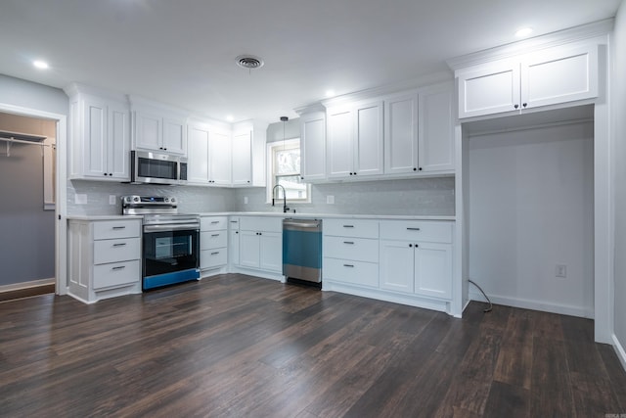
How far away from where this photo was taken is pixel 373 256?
3469 millimetres

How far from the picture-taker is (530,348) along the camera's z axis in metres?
2.30

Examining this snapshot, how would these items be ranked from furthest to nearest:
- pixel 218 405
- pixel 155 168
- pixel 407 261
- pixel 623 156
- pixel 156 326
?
pixel 155 168 → pixel 407 261 → pixel 156 326 → pixel 623 156 → pixel 218 405

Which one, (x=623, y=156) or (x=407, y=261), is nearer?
(x=623, y=156)

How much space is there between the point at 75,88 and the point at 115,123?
508 mm

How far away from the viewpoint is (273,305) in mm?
3256

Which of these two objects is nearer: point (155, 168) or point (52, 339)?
point (52, 339)

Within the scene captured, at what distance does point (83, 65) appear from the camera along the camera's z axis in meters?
3.06

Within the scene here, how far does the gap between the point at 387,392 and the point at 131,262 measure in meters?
3.22

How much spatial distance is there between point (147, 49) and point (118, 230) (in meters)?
2.00

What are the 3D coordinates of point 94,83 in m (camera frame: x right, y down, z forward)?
(-2.43, -1.39, 3.53)

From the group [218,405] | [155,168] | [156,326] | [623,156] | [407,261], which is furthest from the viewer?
[155,168]

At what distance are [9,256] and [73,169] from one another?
1743 millimetres

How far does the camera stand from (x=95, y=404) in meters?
1.64

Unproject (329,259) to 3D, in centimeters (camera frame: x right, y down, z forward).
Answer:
(19, 61, 382)

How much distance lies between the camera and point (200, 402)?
1.65 metres

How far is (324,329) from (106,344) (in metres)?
1.66

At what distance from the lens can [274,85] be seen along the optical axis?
11.8 ft

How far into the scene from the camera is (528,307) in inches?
124

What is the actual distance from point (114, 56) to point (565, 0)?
3.56m

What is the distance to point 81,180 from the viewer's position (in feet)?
12.6

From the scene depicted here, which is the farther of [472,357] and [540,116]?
[540,116]

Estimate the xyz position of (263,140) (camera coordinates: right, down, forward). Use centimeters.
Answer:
(-82, -113, 525)
